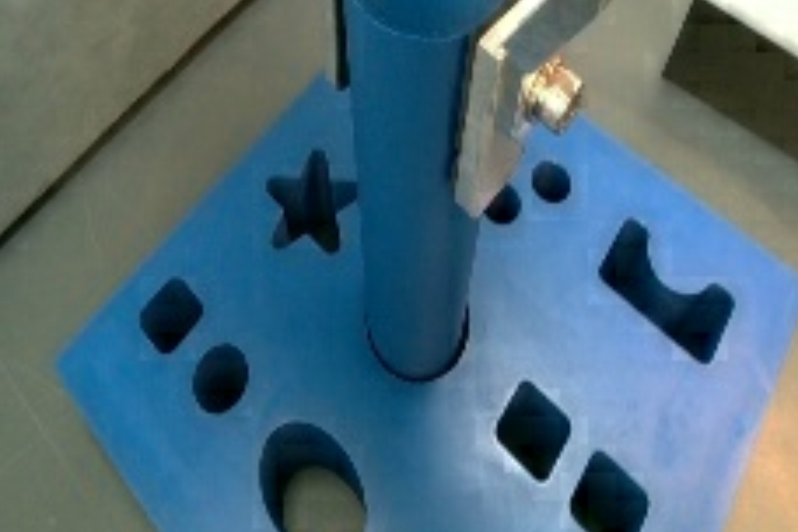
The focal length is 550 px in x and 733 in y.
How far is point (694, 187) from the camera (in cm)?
31.3
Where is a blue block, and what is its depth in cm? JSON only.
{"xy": [568, 488], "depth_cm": 19.8}
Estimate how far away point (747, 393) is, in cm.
21.2
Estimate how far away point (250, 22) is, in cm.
37.9
